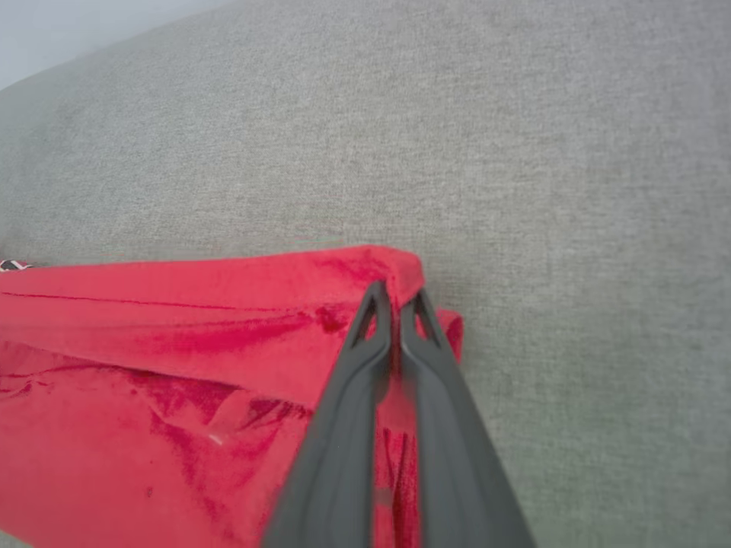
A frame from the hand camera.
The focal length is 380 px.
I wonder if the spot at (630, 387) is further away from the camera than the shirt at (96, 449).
no
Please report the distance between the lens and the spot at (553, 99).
16.1 centimeters
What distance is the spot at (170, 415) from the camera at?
17.3 centimeters
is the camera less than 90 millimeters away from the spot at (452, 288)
no
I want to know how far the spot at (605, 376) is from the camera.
12.1 centimeters
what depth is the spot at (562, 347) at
12.8 centimeters
